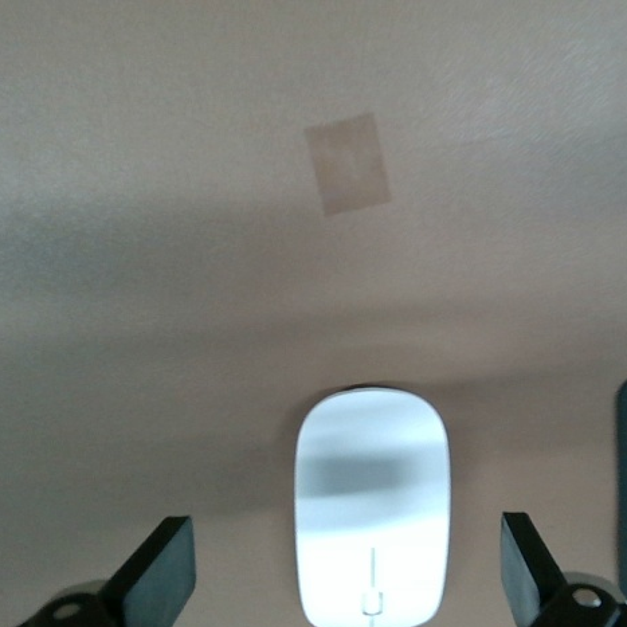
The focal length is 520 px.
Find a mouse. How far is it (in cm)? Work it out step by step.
Position in the image: (373, 450)
Edges: (296, 510), (449, 510)
Size in the image = 449 − 296 = 153 px
True size ≈ 5.9 cm
Depth = focal length × true size / size in the image = 520 × 5.9 / 153 = 20.1 cm
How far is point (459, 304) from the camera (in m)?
0.197
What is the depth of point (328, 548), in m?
0.204
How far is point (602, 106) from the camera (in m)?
0.181
